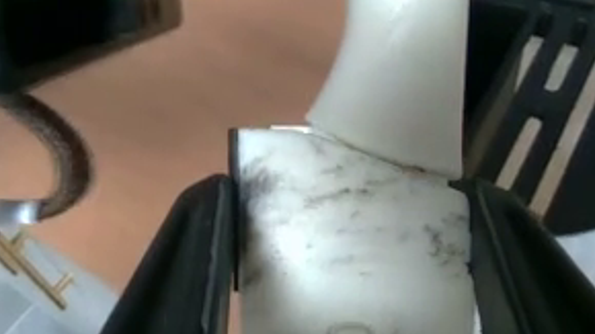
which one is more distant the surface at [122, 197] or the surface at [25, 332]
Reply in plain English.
The surface at [25, 332] is more distant.
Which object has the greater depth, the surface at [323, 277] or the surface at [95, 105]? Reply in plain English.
The surface at [95, 105] is further.
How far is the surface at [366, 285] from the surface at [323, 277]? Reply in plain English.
Approximately 0.9 cm.
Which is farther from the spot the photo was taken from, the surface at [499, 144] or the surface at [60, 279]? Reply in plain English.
The farther one is the surface at [60, 279].
